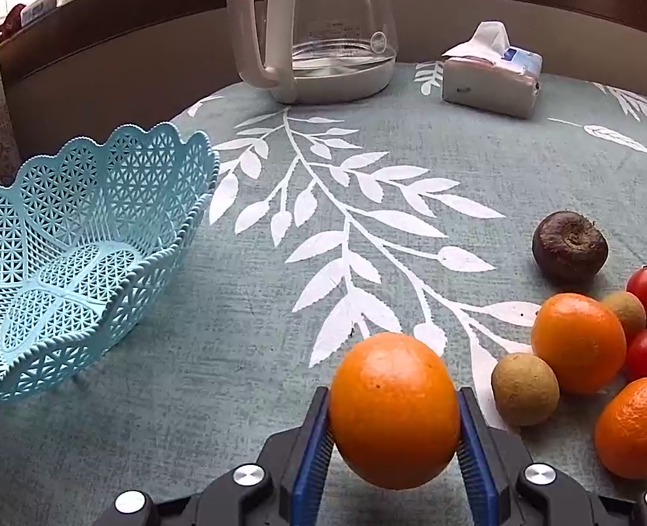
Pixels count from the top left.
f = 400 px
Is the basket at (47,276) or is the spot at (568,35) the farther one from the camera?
spot at (568,35)

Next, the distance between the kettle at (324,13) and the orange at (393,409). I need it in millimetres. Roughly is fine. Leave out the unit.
404

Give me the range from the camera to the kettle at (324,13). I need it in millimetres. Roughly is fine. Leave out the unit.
365

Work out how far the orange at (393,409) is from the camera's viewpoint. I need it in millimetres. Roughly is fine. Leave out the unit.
91

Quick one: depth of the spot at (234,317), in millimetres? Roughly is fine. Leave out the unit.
189

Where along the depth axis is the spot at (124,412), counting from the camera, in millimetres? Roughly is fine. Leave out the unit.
149

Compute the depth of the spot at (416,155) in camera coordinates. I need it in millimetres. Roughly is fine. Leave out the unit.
285

